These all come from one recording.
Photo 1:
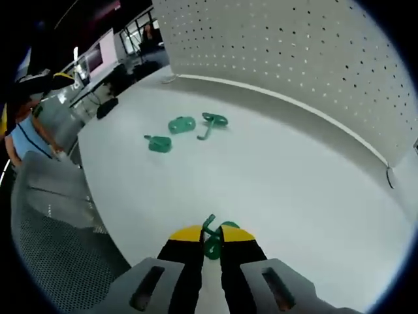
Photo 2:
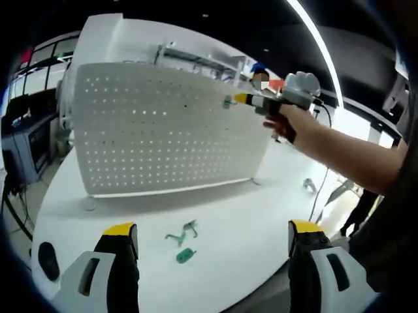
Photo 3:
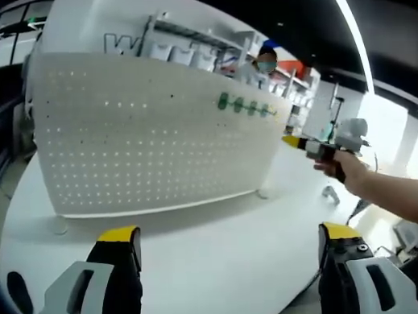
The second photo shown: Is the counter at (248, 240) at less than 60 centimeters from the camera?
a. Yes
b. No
a.
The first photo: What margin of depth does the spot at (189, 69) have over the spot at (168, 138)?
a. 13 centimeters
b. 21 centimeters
a.
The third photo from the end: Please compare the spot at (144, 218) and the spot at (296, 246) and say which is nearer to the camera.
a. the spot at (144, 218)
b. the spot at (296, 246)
b.
